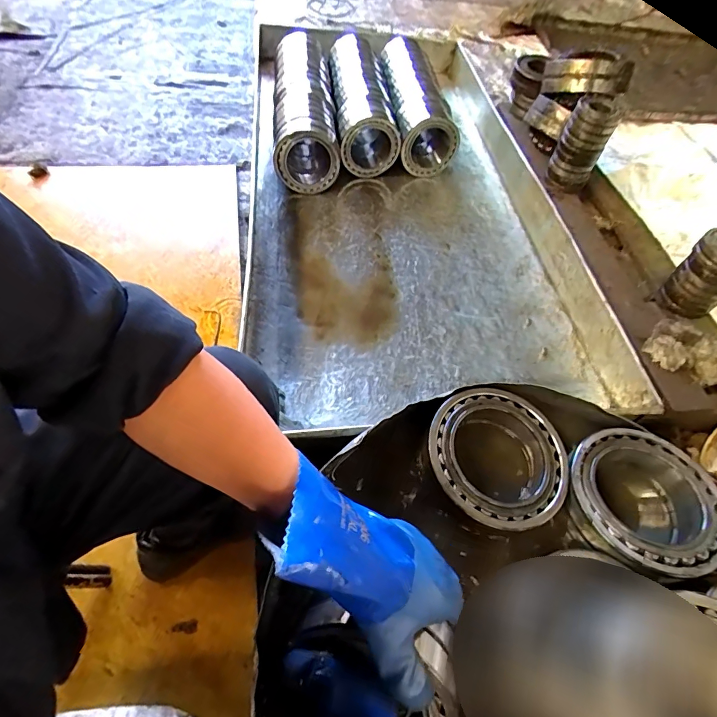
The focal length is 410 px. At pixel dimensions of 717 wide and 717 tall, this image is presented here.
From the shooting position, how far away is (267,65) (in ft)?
4.009

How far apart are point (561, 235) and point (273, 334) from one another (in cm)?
66.5

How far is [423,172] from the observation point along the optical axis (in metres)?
1.107

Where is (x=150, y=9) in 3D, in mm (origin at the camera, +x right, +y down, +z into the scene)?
(-833, -1400, 1652)

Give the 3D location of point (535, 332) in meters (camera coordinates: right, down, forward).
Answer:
(0.373, -0.054, 0.868)

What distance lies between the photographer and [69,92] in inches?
53.13

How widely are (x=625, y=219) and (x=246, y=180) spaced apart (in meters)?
1.038

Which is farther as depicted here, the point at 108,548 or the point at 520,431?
the point at 108,548

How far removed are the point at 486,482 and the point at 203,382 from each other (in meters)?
0.360

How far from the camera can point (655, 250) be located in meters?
1.034

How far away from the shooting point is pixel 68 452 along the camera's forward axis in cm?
33.4

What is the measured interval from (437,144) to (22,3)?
5.750 ft

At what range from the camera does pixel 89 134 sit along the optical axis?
126.2 cm

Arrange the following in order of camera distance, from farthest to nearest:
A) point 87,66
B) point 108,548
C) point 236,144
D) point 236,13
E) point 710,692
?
point 236,13 > point 87,66 > point 236,144 > point 108,548 > point 710,692

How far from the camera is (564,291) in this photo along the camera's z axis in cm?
91.8

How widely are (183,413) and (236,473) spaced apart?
0.060m

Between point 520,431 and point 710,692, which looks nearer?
point 710,692

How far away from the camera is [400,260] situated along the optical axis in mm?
973

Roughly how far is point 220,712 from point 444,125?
1219 mm

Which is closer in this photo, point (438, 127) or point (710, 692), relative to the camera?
point (710, 692)

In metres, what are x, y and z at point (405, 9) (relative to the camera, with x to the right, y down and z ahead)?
(0.186, -1.394, 1.648)

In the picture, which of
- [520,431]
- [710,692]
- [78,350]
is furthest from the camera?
[520,431]

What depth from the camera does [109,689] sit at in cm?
59.7
